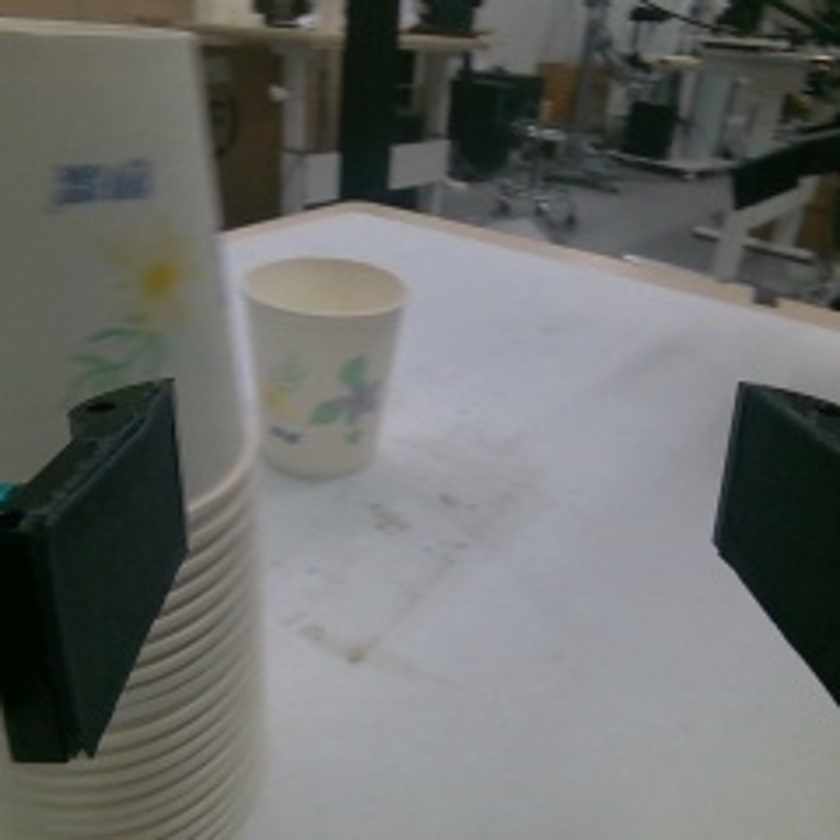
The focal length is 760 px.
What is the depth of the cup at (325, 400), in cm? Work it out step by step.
Actual size ≈ 9.9 cm
Edges: (325, 260), (325, 477)
Size in pixels = 477 - 260 = 217 px
Distance from the camera = focal length · actual size / size in pixels = 760 · 9.9 / 217 = 34.7 cm
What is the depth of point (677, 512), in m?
0.33
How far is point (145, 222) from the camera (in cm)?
11.9
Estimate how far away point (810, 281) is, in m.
2.82
